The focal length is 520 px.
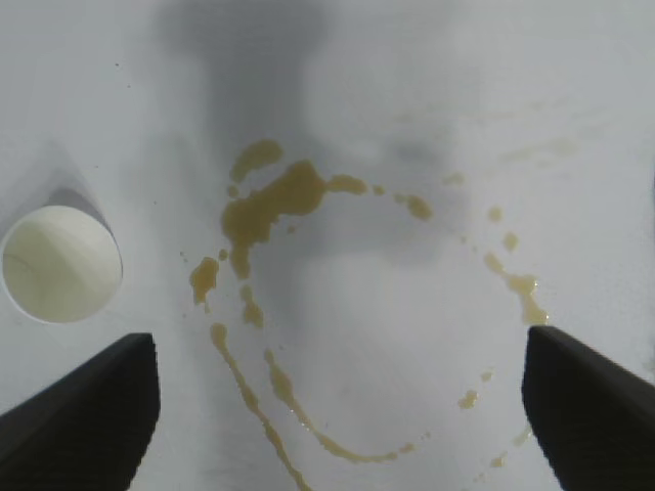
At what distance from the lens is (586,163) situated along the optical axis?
9.44 inches

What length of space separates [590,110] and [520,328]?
0.105m

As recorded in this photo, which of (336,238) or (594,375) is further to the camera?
(336,238)

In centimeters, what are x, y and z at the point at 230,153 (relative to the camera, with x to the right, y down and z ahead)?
(-5.7, -4.6, 29.8)

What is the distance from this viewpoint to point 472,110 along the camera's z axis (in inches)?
9.99

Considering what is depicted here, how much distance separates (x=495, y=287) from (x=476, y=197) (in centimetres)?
4.5

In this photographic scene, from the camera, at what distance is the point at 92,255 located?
0.337m

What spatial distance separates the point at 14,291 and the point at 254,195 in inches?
6.31

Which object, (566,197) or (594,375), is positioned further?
(566,197)

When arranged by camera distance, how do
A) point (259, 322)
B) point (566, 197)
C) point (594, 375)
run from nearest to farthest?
point (594, 375) → point (566, 197) → point (259, 322)

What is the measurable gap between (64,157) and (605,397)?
340 mm

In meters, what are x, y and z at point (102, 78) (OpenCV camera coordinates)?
(-0.139, -0.096, 0.324)

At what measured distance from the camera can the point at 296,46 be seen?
281 mm

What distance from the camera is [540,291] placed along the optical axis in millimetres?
250

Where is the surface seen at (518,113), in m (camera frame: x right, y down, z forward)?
(0.088, -0.057, 0.247)

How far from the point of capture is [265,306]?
0.299 metres

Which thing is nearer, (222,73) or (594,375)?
(594,375)

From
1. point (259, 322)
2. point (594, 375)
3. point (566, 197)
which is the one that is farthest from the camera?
point (259, 322)

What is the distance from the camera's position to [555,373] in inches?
3.83

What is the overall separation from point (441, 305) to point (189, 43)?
203mm

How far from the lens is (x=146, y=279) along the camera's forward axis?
0.325m

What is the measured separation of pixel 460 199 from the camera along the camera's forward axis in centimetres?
25.8

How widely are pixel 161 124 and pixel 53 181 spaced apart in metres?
0.089
